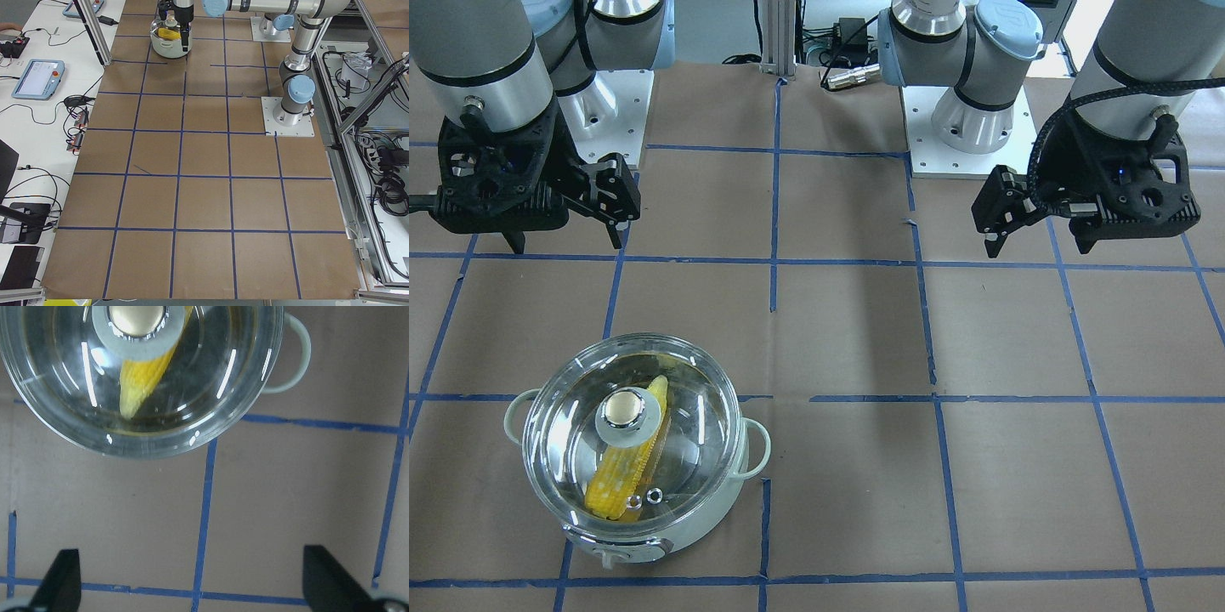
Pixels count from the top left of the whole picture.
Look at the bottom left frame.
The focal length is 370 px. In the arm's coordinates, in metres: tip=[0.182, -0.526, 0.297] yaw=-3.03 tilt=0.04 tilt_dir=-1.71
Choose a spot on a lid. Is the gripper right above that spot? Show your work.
Lid: at (224, 351)
Where the gripper would land: (169, 452)
Gap right in the image ≈ 0.057 m
Gap up in the image ≈ 0.115 m
Image right, in the arm's axes = (cos(yaw), sin(yaw)) = (cos(-3.03), sin(-3.03)) = (-0.994, -0.111)
Image up, in the arm's axes = (-sin(yaw), cos(yaw)) = (0.111, -0.994)
Move = gap right × image right + gap up × image up = 0.057 × (-0.994, -0.111) + 0.115 × (0.111, -0.994) = (-0.044, -0.121) m
Goal = tip + move = (0.182, -0.526) + (-0.044, -0.121) = (0.138, -0.647) m
Length of the move = √((-0.044)² + (-0.121)²) = 0.129 m
Lined up (within 0.02 m)? 0.129 ≥ 0.02, so no
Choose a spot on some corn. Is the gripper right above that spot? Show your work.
Corn: at (144, 376)
Where the gripper would land: (169, 452)
Gap right in the image ≈ -0.026 m
Gap up in the image ≈ 0.090 m
Image right, in the arm's axes = (cos(yaw), sin(yaw)) = (cos(-3.03), sin(-3.03)) = (-0.994, -0.111)
Image up, in the arm's axes = (-sin(yaw), cos(yaw)) = (0.111, -0.994)
Move = gap right × image right + gap up × image up = -0.026 × (-0.994, -0.111) + 0.090 × (0.111, -0.994) = (0.036, -0.087) m
Goal = tip + move = (0.182, -0.526) + (0.036, -0.087) = (0.218, -0.613) m
Length of the move = √(0.036² + (-0.087)²) = 0.094 m
Lined up (within 0.02 m)? 0.094 ≥ 0.02, so no
